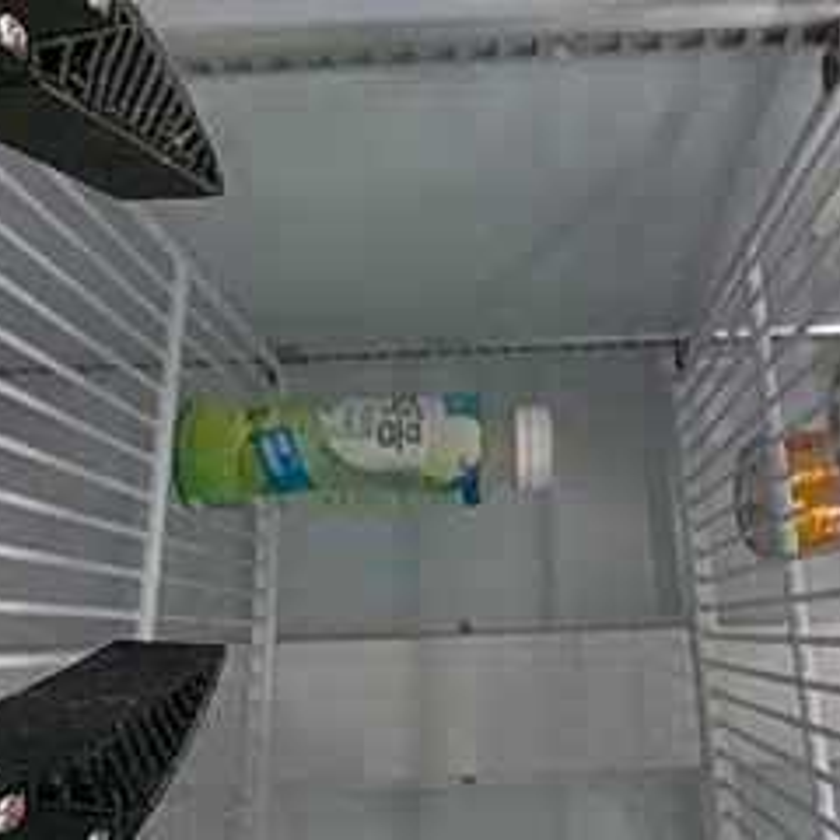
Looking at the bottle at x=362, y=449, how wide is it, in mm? 49 millimetres.
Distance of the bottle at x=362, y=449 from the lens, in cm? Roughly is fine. 35 centimetres.
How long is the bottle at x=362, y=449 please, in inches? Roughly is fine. 7 inches.
